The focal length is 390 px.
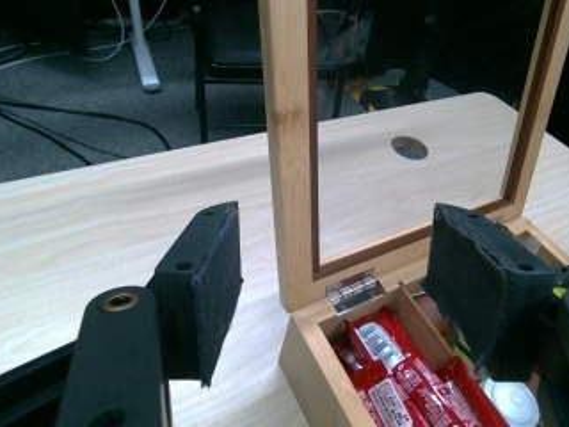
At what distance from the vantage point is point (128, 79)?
1661 millimetres

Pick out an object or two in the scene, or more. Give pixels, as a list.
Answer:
- upright glass-paned lid [297,152]

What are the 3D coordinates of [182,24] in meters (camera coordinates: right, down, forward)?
(-0.544, -1.012, 2.082)

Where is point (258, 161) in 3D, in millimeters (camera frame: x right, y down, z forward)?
(-29, -60, 444)

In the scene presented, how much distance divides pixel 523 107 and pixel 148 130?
1.375 metres

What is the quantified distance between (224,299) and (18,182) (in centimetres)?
38.2

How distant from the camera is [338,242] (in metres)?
0.242

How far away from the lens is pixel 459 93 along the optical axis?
0.799 feet

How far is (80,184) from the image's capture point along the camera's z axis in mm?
389

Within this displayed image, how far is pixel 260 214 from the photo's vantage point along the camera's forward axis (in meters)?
0.389

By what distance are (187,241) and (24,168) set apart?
4.659 ft

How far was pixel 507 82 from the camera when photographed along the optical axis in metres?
0.259

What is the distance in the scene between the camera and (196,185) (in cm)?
40.5

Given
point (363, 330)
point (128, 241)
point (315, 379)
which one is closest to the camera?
point (315, 379)

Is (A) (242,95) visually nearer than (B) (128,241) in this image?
No

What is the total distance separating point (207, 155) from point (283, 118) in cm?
27.1

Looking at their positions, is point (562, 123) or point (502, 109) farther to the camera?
point (562, 123)

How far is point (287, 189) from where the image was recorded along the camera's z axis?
20.1 centimetres
